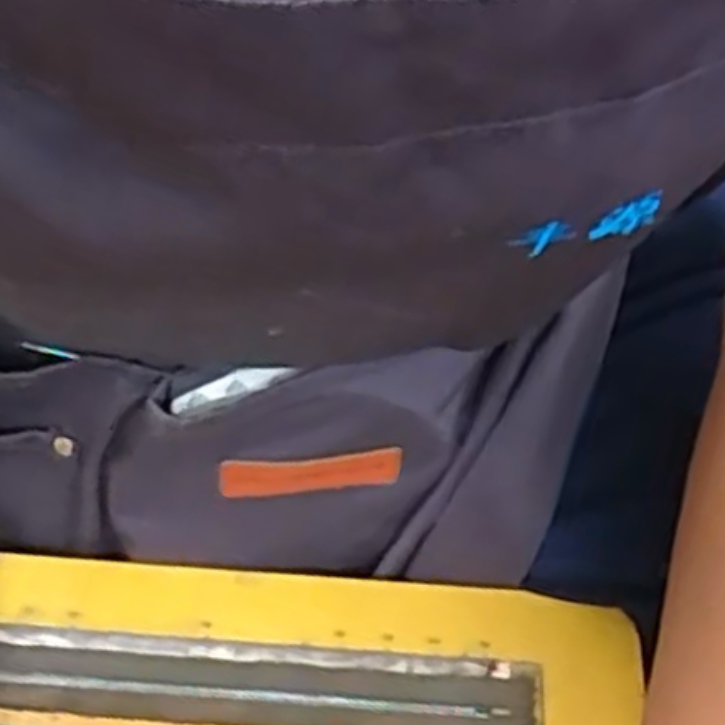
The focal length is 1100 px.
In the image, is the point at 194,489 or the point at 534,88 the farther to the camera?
the point at 194,489

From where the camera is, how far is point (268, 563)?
45.6cm

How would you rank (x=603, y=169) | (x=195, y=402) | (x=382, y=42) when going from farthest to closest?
(x=195, y=402)
(x=603, y=169)
(x=382, y=42)

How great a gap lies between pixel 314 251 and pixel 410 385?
0.139 m

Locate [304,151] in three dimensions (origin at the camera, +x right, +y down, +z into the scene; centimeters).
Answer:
(-1.2, -4.4, 22.9)

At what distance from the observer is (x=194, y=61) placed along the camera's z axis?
0.200 meters

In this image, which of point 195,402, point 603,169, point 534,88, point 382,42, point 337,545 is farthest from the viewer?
point 337,545

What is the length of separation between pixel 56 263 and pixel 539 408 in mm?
211

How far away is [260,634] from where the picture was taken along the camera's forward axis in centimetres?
43.9

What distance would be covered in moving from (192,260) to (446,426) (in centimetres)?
17.2

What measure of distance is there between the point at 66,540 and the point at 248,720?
108mm

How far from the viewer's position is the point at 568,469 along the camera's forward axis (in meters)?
0.435

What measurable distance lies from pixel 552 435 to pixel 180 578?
0.160 m

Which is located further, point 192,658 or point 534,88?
point 192,658

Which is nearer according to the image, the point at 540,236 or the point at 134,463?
the point at 540,236

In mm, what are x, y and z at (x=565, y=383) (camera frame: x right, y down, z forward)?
(79, 9, 433)

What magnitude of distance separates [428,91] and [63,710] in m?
0.303

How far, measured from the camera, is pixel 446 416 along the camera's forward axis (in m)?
0.425

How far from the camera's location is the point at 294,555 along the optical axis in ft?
1.496

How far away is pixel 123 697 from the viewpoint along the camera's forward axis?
1.375 feet

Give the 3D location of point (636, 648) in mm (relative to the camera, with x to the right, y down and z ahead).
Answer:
(109, 114, 440)

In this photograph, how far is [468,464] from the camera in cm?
43.0

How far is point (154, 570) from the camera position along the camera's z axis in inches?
17.45
